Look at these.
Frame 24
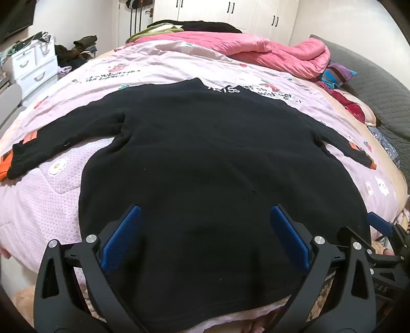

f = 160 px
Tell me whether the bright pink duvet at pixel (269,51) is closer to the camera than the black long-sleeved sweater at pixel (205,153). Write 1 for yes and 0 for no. 0
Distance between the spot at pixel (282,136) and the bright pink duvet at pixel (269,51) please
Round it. around 102cm
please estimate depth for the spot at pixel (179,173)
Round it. around 17cm
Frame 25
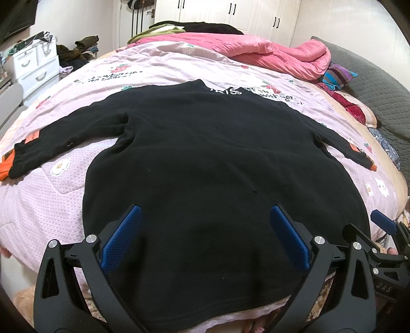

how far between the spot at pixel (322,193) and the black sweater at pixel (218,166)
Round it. around 17cm
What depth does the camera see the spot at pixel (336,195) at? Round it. around 19cm
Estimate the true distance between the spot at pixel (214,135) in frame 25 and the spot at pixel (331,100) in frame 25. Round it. around 112cm
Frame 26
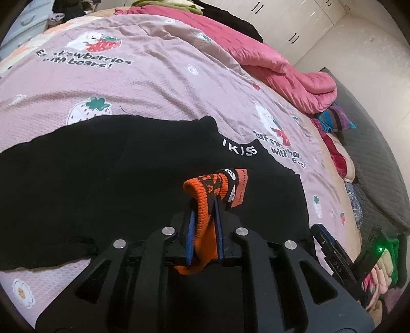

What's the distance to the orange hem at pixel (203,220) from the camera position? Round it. around 10cm
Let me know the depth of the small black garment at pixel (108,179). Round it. around 13cm
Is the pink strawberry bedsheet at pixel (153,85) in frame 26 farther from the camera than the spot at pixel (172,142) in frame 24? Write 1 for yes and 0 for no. 1
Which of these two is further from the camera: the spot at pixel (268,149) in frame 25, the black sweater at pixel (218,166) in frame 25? the spot at pixel (268,149) in frame 25
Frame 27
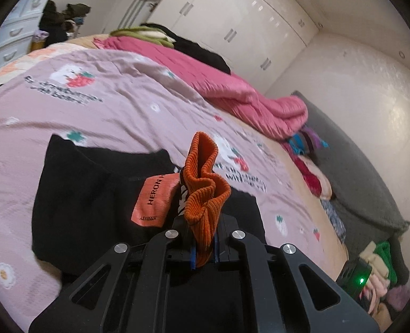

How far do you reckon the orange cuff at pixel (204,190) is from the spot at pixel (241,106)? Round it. around 103cm
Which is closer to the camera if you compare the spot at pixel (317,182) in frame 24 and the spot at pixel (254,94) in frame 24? the spot at pixel (317,182) in frame 24
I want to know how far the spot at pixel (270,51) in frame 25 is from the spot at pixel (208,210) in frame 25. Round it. around 120cm
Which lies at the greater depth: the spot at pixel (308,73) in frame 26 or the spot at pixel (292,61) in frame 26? the spot at pixel (292,61) in frame 26
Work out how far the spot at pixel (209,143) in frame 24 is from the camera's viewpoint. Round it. around 22cm
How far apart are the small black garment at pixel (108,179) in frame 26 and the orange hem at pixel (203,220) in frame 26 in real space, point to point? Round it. around 10cm
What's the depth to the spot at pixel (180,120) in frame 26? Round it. around 25cm
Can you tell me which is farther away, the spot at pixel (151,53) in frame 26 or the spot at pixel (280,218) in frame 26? the spot at pixel (151,53) in frame 26
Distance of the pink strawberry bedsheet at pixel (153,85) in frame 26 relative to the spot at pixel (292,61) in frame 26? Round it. around 299cm
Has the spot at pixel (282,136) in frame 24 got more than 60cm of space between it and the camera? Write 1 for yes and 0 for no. 0
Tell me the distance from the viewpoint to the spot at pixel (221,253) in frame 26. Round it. around 6cm
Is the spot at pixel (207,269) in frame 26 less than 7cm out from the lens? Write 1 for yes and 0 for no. 0
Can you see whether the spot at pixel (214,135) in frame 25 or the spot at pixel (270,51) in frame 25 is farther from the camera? the spot at pixel (270,51) in frame 25
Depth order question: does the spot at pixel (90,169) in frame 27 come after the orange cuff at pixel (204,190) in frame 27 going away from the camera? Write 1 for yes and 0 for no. 1
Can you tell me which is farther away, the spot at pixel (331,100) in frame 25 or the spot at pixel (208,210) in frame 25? the spot at pixel (331,100) in frame 25
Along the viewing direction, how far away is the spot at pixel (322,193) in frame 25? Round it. around 19cm
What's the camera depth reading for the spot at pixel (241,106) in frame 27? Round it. around 101cm
